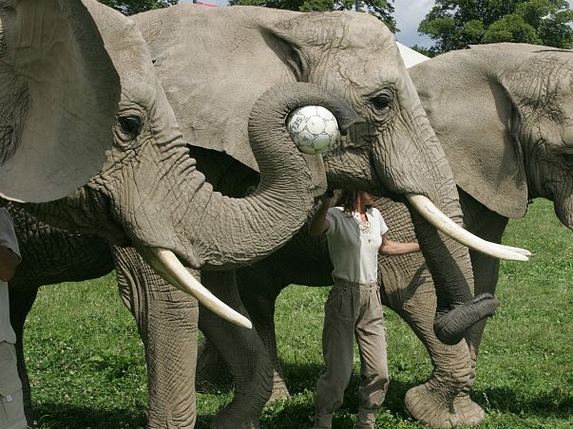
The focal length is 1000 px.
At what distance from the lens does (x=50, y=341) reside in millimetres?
8064

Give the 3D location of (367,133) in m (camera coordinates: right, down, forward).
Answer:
(0.43, -0.43, 5.28)

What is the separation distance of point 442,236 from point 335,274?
609 mm

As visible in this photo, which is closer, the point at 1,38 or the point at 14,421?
the point at 1,38

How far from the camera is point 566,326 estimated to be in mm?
9105

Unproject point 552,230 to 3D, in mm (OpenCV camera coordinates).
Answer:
(4126, 243, 15498)

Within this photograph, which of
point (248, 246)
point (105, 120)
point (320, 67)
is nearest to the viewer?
point (105, 120)

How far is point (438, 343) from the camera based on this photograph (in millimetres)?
6255

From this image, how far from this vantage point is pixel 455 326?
4.89 meters

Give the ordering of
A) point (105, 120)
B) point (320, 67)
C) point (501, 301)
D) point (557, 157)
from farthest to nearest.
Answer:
point (501, 301), point (557, 157), point (320, 67), point (105, 120)

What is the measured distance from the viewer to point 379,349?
5.58 metres

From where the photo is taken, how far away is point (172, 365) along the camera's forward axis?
498cm

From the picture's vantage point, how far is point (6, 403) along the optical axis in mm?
3822

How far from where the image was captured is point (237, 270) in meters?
6.70

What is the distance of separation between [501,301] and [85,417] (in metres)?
5.39

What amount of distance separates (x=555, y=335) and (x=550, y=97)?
9.88ft

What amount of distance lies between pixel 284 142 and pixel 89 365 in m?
3.81

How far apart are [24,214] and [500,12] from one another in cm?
5066

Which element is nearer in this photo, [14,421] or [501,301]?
[14,421]

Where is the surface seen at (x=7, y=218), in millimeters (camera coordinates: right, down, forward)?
(-1126, 17, 4050)

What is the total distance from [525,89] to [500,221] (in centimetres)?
93

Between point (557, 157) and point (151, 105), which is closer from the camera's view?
point (151, 105)

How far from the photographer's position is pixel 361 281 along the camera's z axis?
5417 mm
